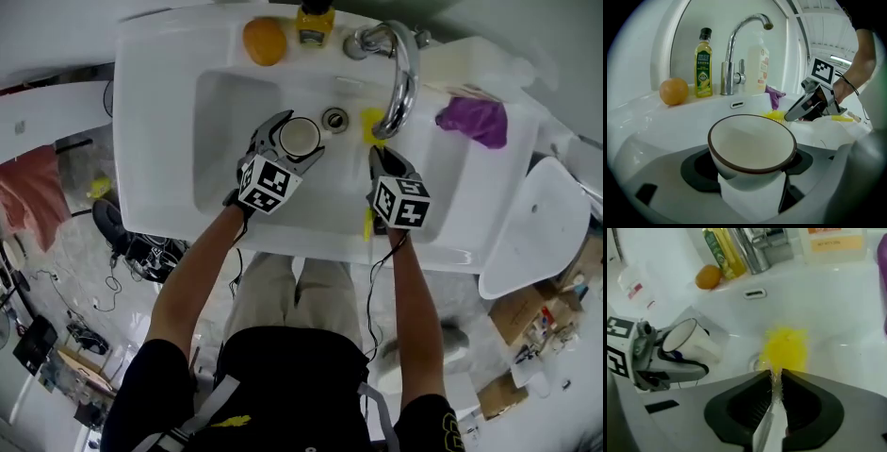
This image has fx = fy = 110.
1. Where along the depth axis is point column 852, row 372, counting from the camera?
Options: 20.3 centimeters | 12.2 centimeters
12.2 centimeters
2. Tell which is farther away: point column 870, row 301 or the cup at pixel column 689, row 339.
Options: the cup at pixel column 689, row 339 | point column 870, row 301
the cup at pixel column 689, row 339
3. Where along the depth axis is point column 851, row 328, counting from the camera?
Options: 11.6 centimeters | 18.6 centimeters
11.6 centimeters
